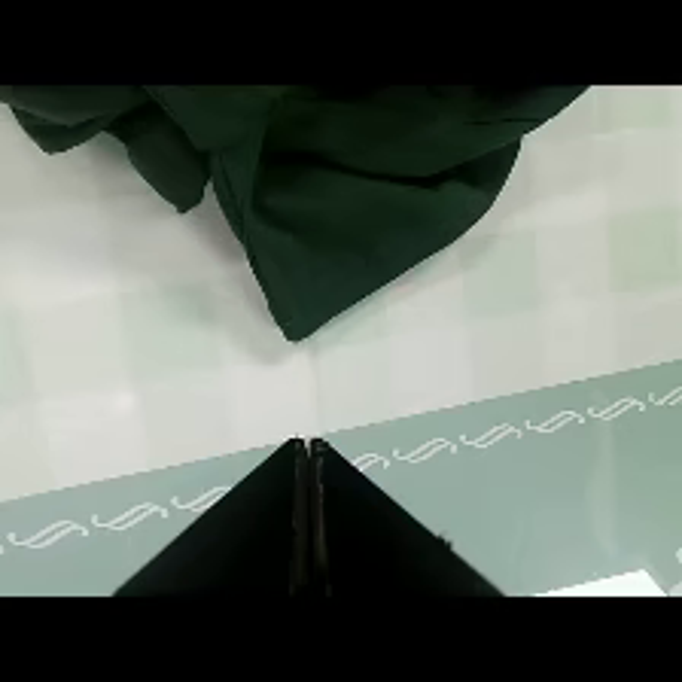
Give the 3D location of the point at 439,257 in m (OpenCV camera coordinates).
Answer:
(0.056, -0.044, 0.338)

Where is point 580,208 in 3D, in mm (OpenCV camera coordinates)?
(126, -70, 352)

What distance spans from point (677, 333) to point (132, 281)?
0.270 m

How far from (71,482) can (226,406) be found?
7.3 centimetres

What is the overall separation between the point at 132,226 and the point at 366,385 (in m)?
0.125

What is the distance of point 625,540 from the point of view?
0.380m

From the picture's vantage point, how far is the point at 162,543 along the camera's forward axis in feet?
1.065

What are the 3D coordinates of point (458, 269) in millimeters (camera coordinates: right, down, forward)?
(65, -39, 341)

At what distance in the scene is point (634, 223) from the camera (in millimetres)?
360

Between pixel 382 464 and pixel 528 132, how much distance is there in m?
0.164

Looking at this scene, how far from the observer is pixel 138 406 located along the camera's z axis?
0.314m

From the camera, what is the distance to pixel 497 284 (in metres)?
0.346

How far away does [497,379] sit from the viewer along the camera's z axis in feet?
1.157

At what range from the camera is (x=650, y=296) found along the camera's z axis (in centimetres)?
36.7

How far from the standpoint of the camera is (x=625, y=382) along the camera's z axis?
1.213 ft

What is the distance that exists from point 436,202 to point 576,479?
0.524 ft

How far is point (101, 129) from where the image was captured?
0.933 feet

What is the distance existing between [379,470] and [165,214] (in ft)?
0.495
